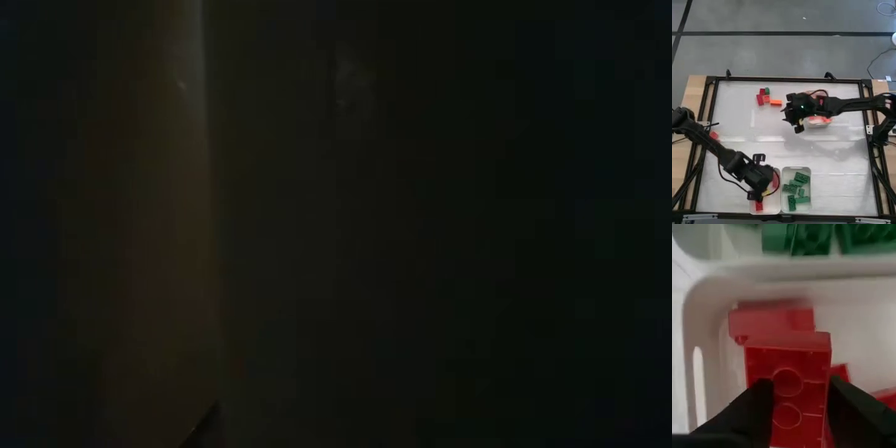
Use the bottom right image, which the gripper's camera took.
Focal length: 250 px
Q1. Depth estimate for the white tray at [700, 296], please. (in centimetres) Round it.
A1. about 19 centimetres

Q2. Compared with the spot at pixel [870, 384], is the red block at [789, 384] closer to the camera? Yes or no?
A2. yes

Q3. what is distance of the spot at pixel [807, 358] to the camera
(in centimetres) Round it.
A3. about 9 centimetres

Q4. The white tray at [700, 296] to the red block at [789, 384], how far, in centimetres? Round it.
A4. about 13 centimetres

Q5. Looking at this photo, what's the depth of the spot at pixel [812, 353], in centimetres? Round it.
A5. about 9 centimetres

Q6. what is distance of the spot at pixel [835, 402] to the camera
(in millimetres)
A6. about 88 millimetres

